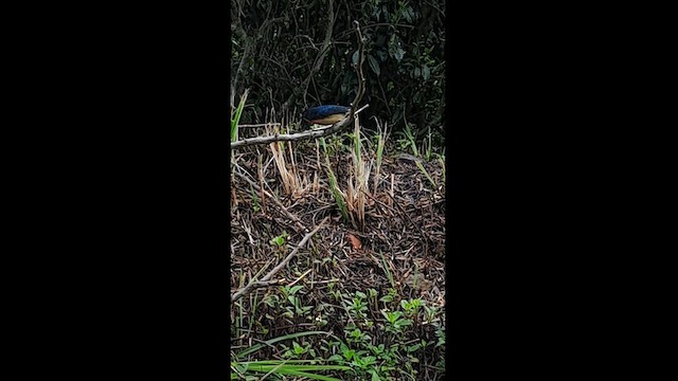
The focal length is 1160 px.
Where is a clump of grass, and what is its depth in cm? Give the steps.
Location: (358, 180)
Edge pixels: (357, 116), (358, 228)
Size in the image = √((358 − 357)² + (228 − 116)²) = 112 px
Real size ≈ 33.5 cm
Depth = focal length × real size ÷ size in the image = 1160 × 33.5 ÷ 112 = 347.0 cm
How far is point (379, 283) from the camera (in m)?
3.31
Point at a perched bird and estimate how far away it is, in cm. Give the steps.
Location: (325, 114)
Edge pixels: (302, 116), (350, 110)
Size in the image = √((350 − 302)² + (116 − 110)²) = 48 px
Real size ≈ 15.4 cm
Depth = focal length × real size ÷ size in the image = 1160 × 15.4 ÷ 48 = 372.2 cm
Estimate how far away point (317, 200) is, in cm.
355.5
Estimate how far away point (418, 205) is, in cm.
364.3
